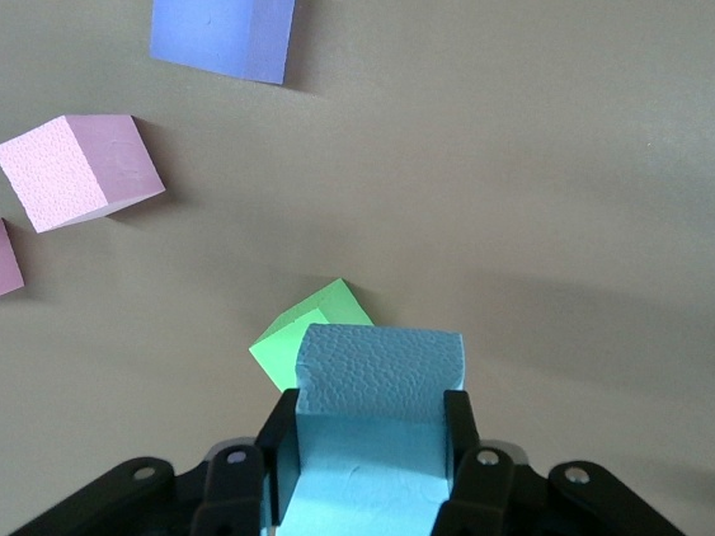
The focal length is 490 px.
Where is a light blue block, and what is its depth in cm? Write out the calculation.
Pixel: (221, 10)
Edge pixels: (154, 2), (290, 29)
Size in pixels = √((290 - 154)² + (29 - 2)²) = 139 px
Actual size ≈ 8.0 cm
Distance = focal length × actual size / size in pixels = 490 × 8.0 / 139 = 28.2 cm
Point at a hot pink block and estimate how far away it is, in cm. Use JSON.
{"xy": [75, 169], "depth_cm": 30.8}
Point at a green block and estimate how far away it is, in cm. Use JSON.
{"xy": [332, 305], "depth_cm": 33.3}
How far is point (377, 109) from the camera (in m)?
0.335
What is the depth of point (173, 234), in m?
0.380
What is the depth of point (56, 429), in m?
0.449
